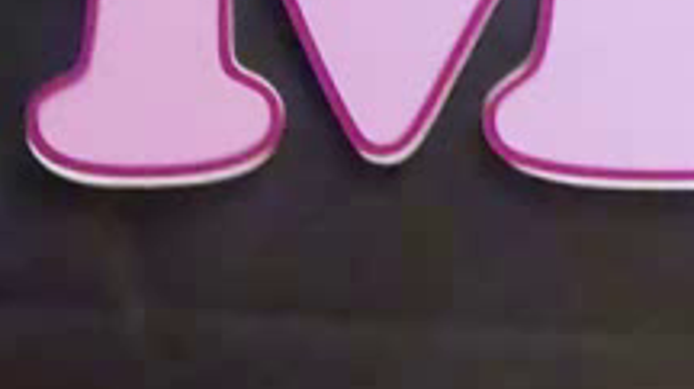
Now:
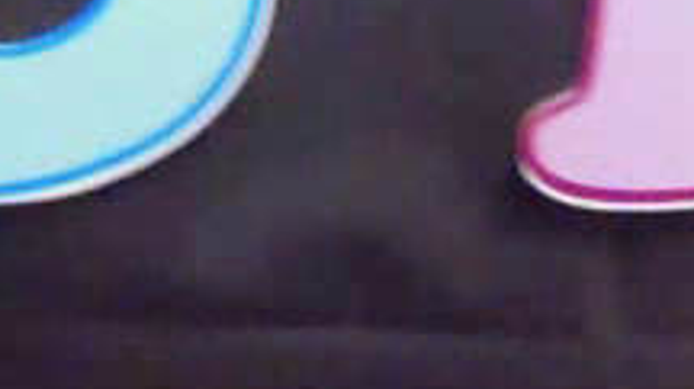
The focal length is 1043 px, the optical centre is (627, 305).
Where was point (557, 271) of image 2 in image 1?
[78, 244]
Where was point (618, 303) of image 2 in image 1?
[139, 276]
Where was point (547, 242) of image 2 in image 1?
[65, 216]
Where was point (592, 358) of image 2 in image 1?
[120, 332]
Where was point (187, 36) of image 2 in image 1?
out of view
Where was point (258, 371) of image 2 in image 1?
out of view
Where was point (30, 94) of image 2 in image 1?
out of view
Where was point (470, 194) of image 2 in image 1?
out of view
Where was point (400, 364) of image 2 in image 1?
out of view
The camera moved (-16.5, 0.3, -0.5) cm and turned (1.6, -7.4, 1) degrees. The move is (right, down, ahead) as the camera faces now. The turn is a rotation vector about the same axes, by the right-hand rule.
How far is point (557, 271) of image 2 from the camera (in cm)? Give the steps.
Match in image 1: (78, 244)
Lens distortion: too large to triangulate
Depth: about 46.5 cm
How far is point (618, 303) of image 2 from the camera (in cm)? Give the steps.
Match in image 1: (139, 276)
Lens distortion: too large to triangulate
Depth: about 47.6 cm
